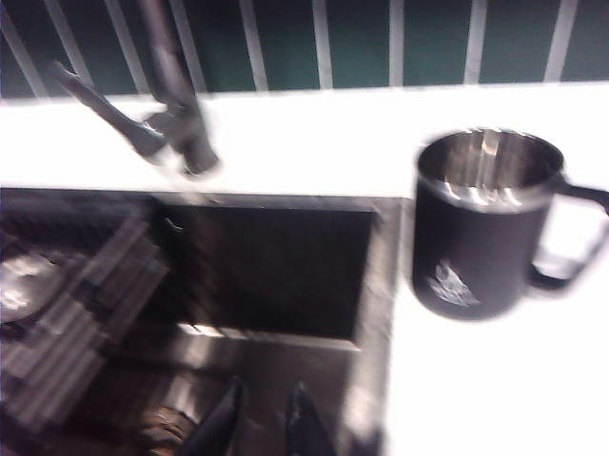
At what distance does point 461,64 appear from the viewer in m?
0.445

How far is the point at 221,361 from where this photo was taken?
1.740 ft

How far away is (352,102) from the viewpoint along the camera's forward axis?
0.484 metres

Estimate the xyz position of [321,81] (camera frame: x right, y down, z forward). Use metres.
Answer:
(0.013, -0.164, 0.488)

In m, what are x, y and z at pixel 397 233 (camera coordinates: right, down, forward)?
(0.074, 0.006, 0.366)

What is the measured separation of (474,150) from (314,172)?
0.686ft

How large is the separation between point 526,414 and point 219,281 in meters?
0.350

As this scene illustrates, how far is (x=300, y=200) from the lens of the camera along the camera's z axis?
418 mm

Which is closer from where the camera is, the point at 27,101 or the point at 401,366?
the point at 401,366

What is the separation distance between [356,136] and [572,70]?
22.4cm

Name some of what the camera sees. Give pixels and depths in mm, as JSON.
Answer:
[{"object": "mug", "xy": [483, 222], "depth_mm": 233}, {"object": "sink", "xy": [275, 266], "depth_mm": 468}]

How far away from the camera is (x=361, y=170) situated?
1.500 feet

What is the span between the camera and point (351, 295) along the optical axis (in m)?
0.466

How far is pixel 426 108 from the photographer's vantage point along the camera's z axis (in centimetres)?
47.0

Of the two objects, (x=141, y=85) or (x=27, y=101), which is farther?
(x=27, y=101)

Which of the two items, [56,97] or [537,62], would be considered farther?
[56,97]

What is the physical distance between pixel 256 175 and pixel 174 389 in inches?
10.68

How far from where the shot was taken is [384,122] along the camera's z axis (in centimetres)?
48.9
